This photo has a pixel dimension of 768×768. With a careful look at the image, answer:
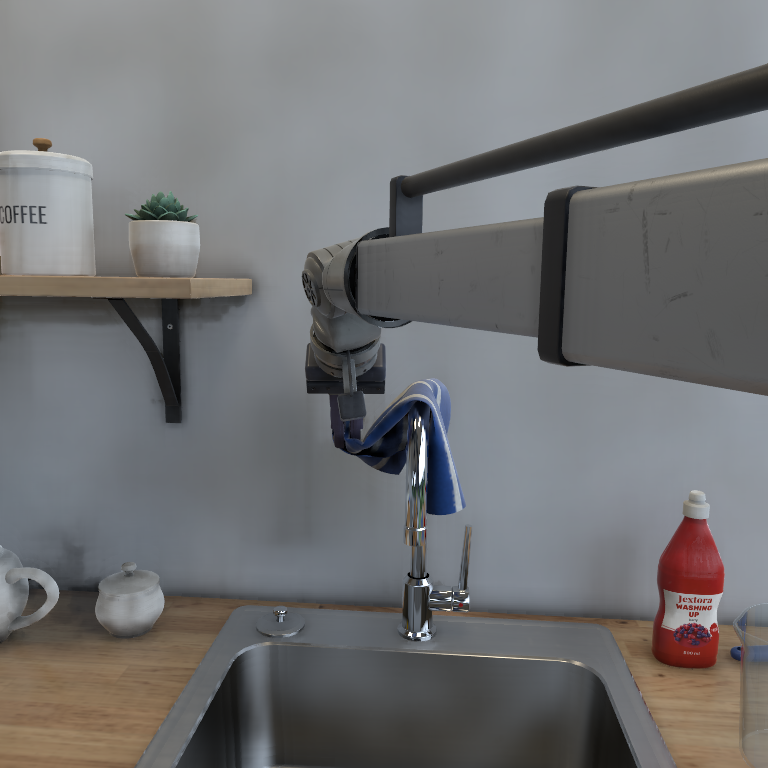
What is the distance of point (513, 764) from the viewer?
89.3 cm

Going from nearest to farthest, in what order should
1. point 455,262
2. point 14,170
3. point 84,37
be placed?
1. point 455,262
2. point 14,170
3. point 84,37

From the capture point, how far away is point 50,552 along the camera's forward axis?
1.048 m

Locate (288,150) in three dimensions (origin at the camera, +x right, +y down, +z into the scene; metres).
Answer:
(-0.130, -0.319, 0.930)

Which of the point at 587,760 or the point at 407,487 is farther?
the point at 587,760

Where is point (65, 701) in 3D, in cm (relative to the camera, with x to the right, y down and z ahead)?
(-36.4, 36.2, 77.8)

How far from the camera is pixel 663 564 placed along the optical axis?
2.820 ft

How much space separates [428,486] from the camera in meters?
0.739

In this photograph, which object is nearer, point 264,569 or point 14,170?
point 14,170

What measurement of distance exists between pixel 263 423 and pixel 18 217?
1.330 ft

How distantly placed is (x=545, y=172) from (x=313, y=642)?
2.289ft

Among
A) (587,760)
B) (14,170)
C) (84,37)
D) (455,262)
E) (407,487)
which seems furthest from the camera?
(84,37)

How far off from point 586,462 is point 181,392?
0.589 meters

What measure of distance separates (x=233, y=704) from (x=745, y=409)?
0.780 metres

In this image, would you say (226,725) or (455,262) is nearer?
(455,262)

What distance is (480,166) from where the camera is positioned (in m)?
0.386

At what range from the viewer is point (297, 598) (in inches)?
40.38

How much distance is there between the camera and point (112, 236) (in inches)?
38.08

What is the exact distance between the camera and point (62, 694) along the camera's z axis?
2.594 ft

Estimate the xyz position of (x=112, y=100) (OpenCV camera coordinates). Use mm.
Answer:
(-374, -391, 939)

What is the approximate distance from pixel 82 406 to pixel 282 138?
0.486m

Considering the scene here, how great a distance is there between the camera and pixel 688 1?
2.828 feet

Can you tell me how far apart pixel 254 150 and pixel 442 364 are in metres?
0.392
